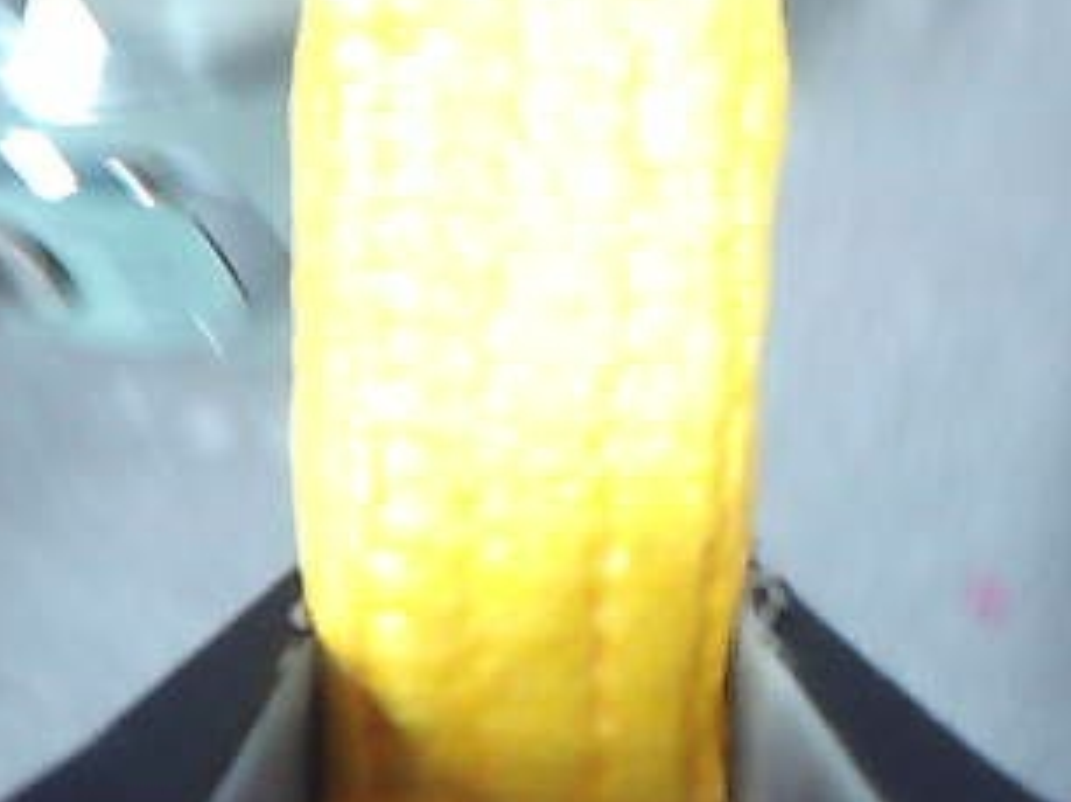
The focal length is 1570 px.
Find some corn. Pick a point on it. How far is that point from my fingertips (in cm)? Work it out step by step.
Where the fingertips would meet: at (544, 606), depth ≈ 13.4 cm
Corn: at (537, 78), depth ≈ 11.5 cm
Ahead = object depth - fingertip depth = 11.5 - 13.4 = -1.9 cm
Right of the fingertips ≈ -0.1 cm
Down from the fingertips ≈ -4.2 cm
Total distance = sqrt(ahead^2 + right^2 + down^2) = sqrt((-1.9)^2 + (-0.1)^2 + (-4.2)^2) = 4.6 cm
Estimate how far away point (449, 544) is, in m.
0.120
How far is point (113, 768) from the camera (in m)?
0.099
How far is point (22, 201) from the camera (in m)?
0.330
